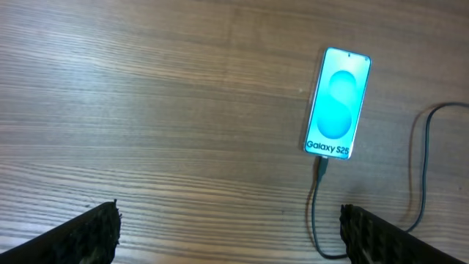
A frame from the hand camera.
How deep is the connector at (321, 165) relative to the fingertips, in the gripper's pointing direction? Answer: Approx. 211 mm.
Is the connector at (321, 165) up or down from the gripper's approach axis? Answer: Down.
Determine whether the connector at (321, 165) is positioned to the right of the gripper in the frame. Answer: Yep.
